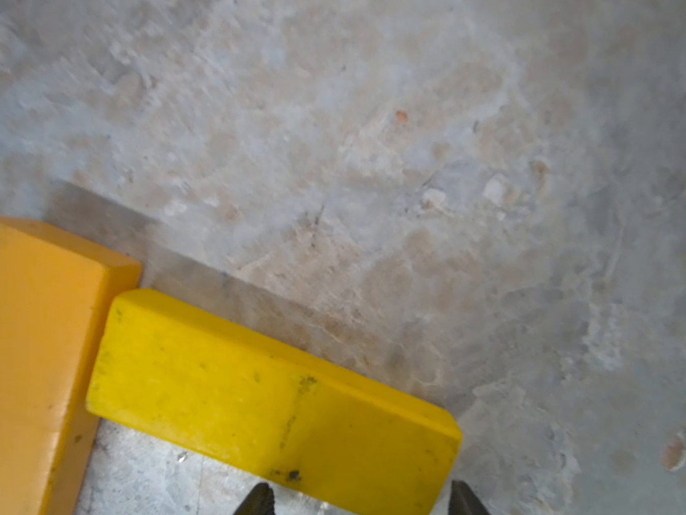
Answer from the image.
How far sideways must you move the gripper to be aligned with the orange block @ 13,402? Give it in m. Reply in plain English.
Close to 0.087 metres to the left.
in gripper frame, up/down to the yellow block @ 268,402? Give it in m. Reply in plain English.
The yellow block @ 268,402 is 0.033 metres up.
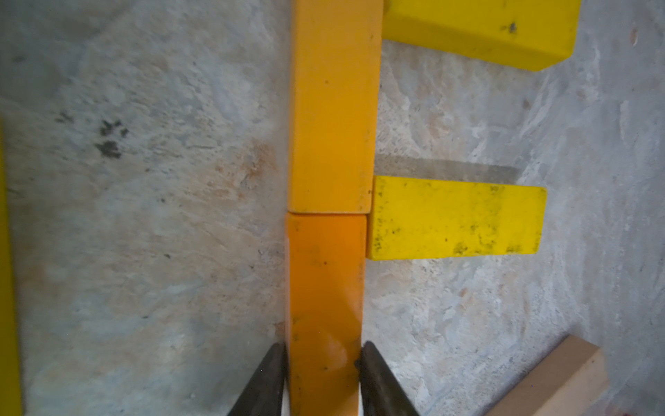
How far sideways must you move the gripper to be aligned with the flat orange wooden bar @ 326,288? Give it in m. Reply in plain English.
Close to 0.001 metres to the right.
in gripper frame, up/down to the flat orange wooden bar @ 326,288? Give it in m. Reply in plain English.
The flat orange wooden bar @ 326,288 is 0.032 metres up.
